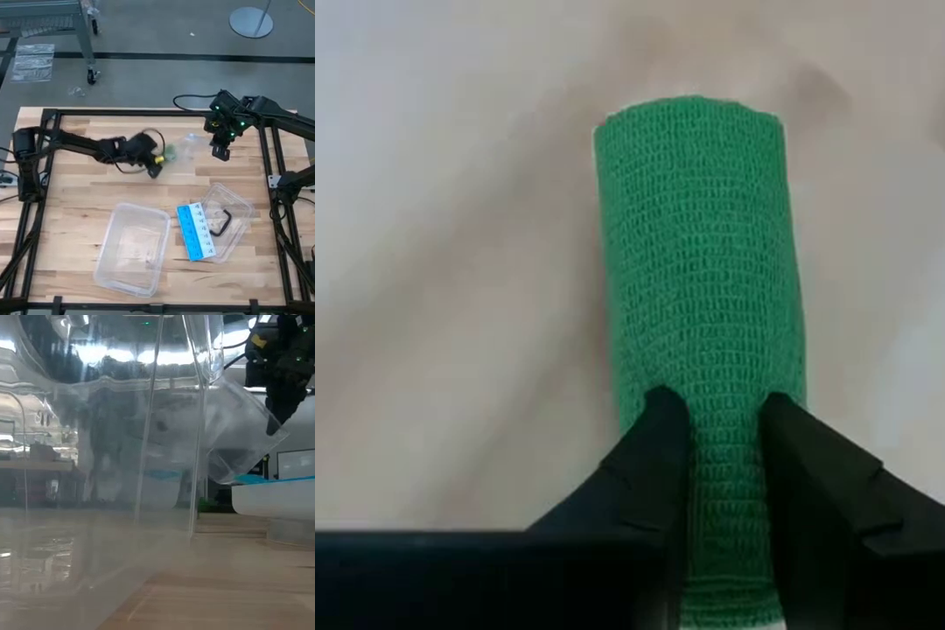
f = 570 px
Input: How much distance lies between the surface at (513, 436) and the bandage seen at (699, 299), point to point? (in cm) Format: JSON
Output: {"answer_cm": 5.6}
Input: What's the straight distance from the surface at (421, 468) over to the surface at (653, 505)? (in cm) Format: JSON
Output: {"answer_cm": 8.1}
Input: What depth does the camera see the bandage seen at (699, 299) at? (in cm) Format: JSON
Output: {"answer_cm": 10.7}
